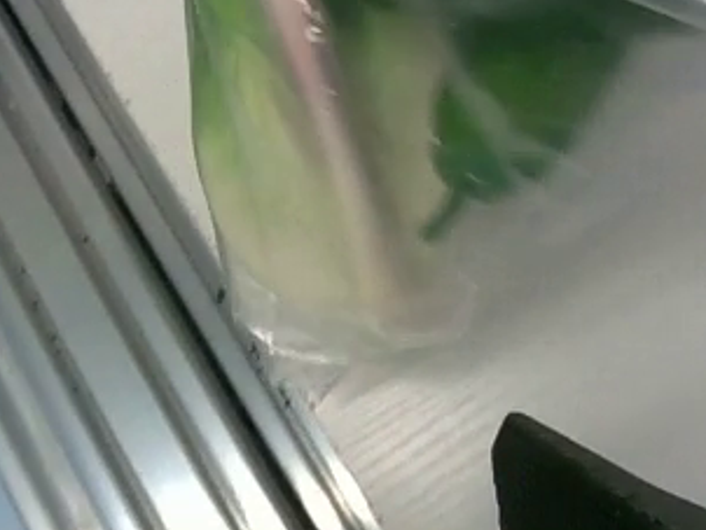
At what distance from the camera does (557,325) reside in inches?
12.76

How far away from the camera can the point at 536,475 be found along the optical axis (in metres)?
0.133

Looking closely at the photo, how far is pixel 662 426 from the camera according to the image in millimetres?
312

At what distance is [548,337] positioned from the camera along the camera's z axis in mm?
324

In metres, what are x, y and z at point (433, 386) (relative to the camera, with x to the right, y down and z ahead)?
(0.028, 0.043, 0.325)

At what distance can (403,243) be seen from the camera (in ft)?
0.747

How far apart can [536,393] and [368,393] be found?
0.187 feet

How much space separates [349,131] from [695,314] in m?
0.154

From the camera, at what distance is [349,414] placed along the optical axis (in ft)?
1.073

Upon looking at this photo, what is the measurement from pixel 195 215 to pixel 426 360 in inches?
4.10

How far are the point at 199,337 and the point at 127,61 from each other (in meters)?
0.118

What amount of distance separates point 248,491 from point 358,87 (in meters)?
0.162

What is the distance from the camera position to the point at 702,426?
31.0 cm

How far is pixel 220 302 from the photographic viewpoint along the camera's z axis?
1.146 ft

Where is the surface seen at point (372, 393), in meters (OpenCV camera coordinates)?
(0.007, 0.046, 0.327)

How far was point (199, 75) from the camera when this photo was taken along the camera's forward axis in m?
0.262

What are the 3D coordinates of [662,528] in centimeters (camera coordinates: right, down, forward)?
(3.3, 2.8, 10.0)

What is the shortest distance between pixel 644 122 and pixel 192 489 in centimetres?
20.3
